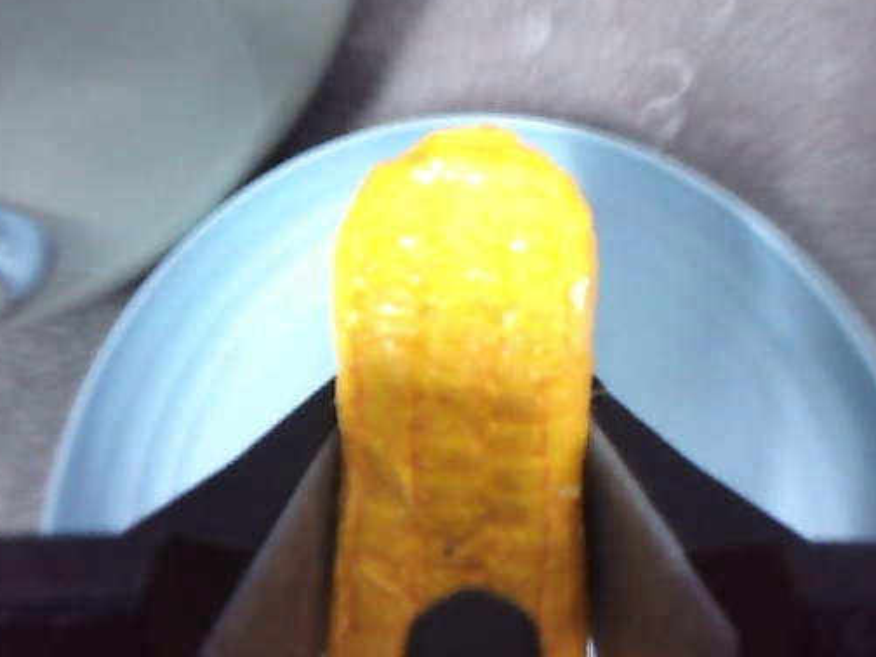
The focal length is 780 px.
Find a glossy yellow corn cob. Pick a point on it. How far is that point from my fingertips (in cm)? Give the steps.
Where the fingertips would meet: pixel (459, 388), depth ≈ 13.4 cm
Glossy yellow corn cob: pixel (464, 256), depth ≈ 9.7 cm
Ahead = object depth − fingertip depth = 9.7 − 13.4 = -3.7 cm
Right of the fingertips ≈ 0.1 cm
Down from the fingertips ≈ -2.4 cm
Total distance = √(ahead² + right² + down²) = √((-3.7)² + 0.1² + (-2.4)²) = 4.4 cm
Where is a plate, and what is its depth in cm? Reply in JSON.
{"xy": [727, 343], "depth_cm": 17.7}
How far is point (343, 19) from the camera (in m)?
0.215
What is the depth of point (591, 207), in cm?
19.0
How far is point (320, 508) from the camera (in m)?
0.098
